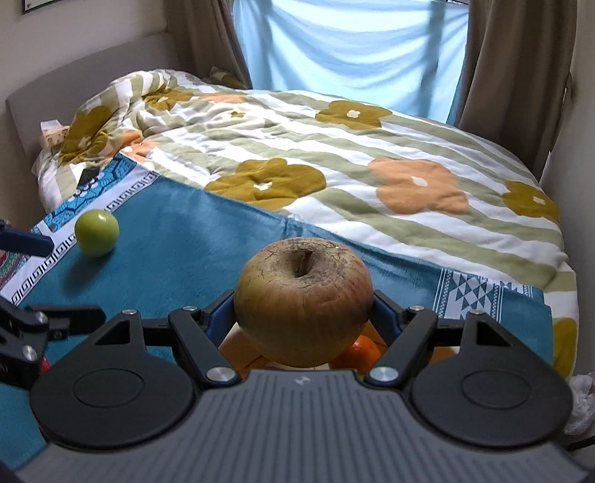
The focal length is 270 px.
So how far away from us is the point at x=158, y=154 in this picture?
I'd estimate 0.861 metres.

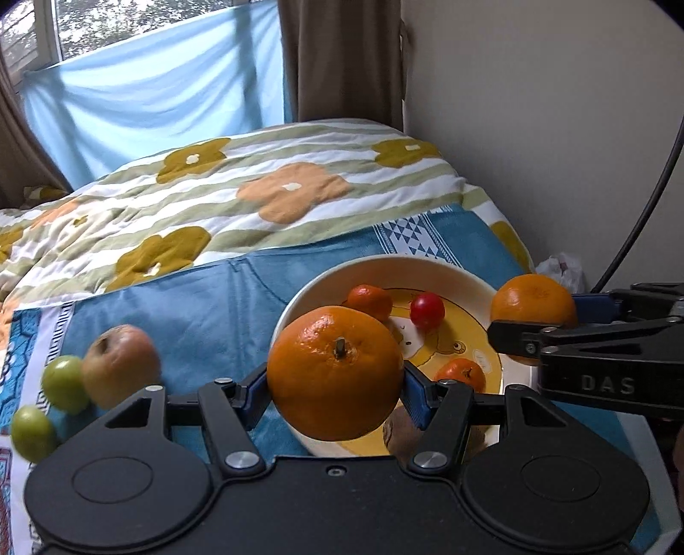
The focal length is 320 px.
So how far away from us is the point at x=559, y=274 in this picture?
I'd estimate 0.687 metres.

